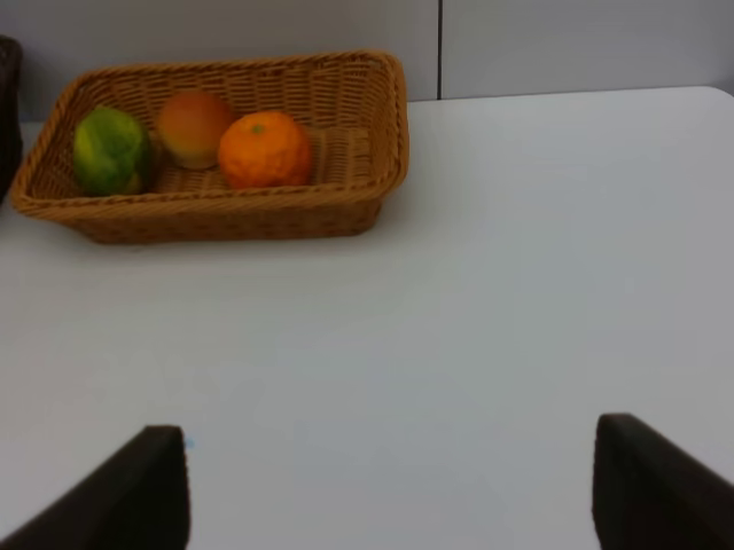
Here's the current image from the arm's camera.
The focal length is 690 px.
How far is the red-yellow fruit near (192, 127) located from the spot at pixel (224, 268), in cm? A rough figure will do. Digits only. 14
Tell me how far into the scene the red-yellow fruit near (192, 127) sits, measured from the camera. (in cm) A rough figure will do. Digits only. 59
Need depth of the orange near (265, 150) from the camera. (in cm) A rough figure will do. Digits only. 54
What's the length of the vector from the orange near (265, 150) to the tan basket near (228, 218), in cm? A rough figure will do. Digits only. 6
